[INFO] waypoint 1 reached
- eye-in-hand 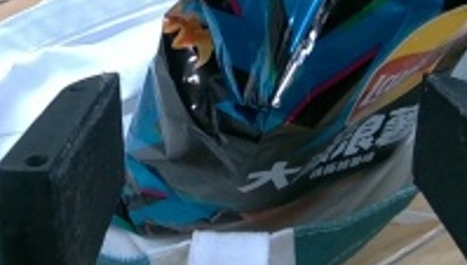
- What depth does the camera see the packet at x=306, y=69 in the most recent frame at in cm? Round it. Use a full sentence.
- Judging by eye, the packet at x=306, y=69 in the most recent frame is 14 cm from the camera.
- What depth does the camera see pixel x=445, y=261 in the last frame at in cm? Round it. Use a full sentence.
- The picture puts pixel x=445, y=261 in the last frame at a depth of 28 cm.
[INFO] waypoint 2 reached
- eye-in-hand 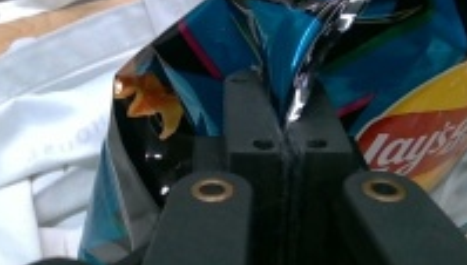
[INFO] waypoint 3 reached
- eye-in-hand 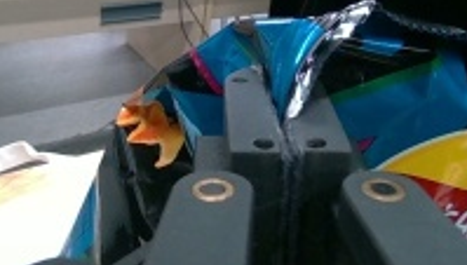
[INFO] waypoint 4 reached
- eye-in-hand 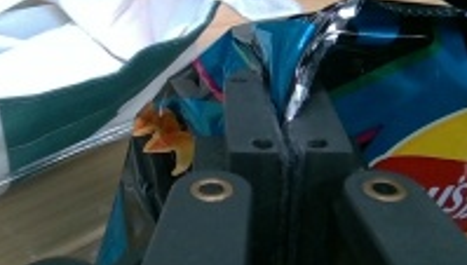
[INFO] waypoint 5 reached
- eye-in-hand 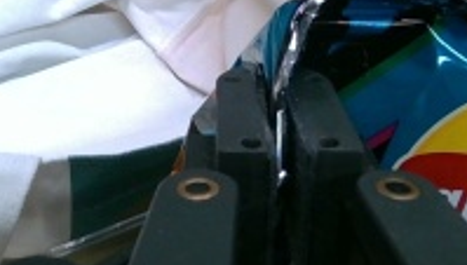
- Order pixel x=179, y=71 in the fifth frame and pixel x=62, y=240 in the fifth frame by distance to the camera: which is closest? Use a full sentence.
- Weighing pixel x=179, y=71 in the fifth frame against pixel x=62, y=240 in the fifth frame for camera distance, the nearer is pixel x=62, y=240 in the fifth frame.
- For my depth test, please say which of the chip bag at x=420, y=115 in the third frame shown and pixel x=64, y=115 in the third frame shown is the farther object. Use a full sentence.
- Ranking the chip bag at x=420, y=115 in the third frame shown and pixel x=64, y=115 in the third frame shown by depth, the farther comes out as pixel x=64, y=115 in the third frame shown.
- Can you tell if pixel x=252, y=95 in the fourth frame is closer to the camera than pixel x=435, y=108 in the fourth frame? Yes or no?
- yes
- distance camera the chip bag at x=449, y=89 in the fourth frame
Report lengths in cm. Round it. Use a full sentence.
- The range from the camera to the chip bag at x=449, y=89 in the fourth frame is 12 cm.
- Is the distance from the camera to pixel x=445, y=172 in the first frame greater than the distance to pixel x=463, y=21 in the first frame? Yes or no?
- no
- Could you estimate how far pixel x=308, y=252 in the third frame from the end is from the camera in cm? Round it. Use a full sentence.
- Seen from the camera, pixel x=308, y=252 in the third frame from the end lies at a depth of 9 cm.
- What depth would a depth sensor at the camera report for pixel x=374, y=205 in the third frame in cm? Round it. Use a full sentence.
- The distance between the lens and pixel x=374, y=205 in the third frame is 7 cm.
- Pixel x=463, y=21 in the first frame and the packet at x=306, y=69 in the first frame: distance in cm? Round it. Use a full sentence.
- The distance separating pixel x=463, y=21 in the first frame and the packet at x=306, y=69 in the first frame is roughly 6 cm.
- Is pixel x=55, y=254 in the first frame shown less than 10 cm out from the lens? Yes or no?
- yes
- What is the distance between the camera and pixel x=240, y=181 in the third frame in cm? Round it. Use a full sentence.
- From where the picture was taken, pixel x=240, y=181 in the third frame is about 7 cm away.
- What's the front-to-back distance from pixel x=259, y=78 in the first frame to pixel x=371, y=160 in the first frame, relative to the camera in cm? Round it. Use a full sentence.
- Pixel x=371, y=160 in the first frame is farther from the camera than pixel x=259, y=78 in the first frame by 8 cm.
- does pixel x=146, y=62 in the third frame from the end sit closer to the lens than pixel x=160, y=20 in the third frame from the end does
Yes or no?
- no
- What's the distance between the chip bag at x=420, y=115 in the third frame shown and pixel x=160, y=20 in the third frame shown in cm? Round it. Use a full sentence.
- The direct distance between the chip bag at x=420, y=115 in the third frame shown and pixel x=160, y=20 in the third frame shown works out to 157 cm.
